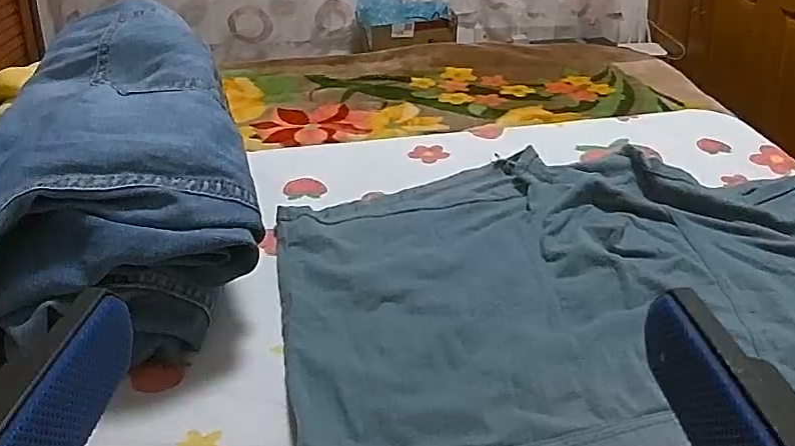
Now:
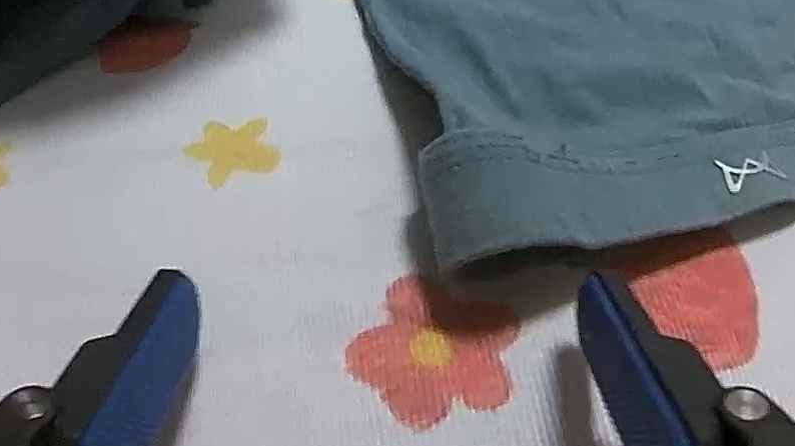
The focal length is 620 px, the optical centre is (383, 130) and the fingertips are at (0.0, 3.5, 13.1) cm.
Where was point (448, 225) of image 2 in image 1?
out of view
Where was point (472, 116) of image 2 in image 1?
out of view
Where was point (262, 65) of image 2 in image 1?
[224, 396]
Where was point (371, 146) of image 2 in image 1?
out of view
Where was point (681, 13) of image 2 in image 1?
[501, 360]
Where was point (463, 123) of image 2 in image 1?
out of view
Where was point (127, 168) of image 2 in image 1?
out of view
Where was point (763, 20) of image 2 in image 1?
[570, 356]
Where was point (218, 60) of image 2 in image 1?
[199, 390]
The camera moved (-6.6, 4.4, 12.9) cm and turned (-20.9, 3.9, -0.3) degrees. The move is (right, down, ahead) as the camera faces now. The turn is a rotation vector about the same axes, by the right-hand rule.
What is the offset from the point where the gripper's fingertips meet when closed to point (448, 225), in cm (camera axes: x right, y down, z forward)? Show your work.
Match in image 1: out of view, so can't triangulate
Estimated depth ≈ 12.2 cm
Right of the camera = (x - centre x) · depth / focal length = (448 - 383) · 12.2 / 620 = 1.3 cm
Down from the camera = (y - centre y) · depth / focal length = (225 - 130) · 12.2 / 620 = 1.9 cm
From the fingertips = (right, down, depth) - fingertips = (1.3, 1.9, 12.2) - (0.0, 3.5, 13.1) = (1.3, -1.6, -0.9) cm
Between the fingers? maybe
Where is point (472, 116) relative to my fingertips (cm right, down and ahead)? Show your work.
Match in image 1: out of view, so can't triangulate
Estimated depth ≈ 15.2 cm
Right of the camera = (x - centre x) · depth / focal length = (472 - 383) · 15.2 / 620 = 2.2 cm
Down from the camera = (y - centre y) · depth / focal length = (116 - 130) · 15.2 / 620 = -0.3 cm
From the fingertips = (right, down, depth) - fingertips = (2.2, -0.3, 15.2) - (0.0, 3.5, 13.1) = (2.2, -3.8, 2.1) cm
Between the fingers? no
